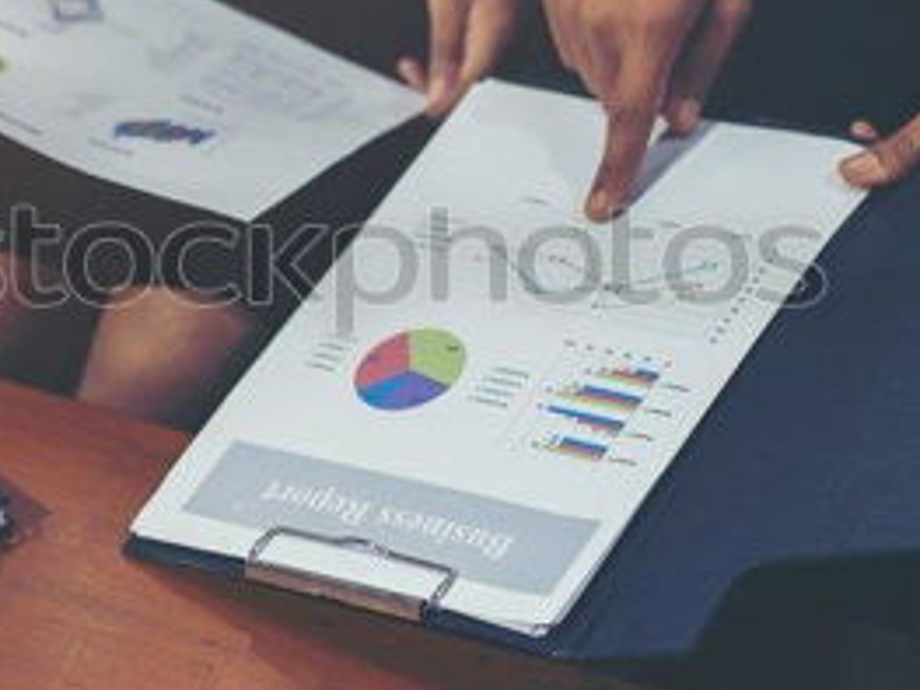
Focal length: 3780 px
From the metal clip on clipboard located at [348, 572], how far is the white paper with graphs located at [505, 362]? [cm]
15.5 centimetres

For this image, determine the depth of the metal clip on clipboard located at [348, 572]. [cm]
162.6 centimetres

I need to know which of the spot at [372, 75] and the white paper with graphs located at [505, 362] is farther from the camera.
the spot at [372, 75]

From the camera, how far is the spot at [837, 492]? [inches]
62.9 inches

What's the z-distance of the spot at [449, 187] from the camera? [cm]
184.9 centimetres

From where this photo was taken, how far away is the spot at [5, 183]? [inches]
77.5 inches

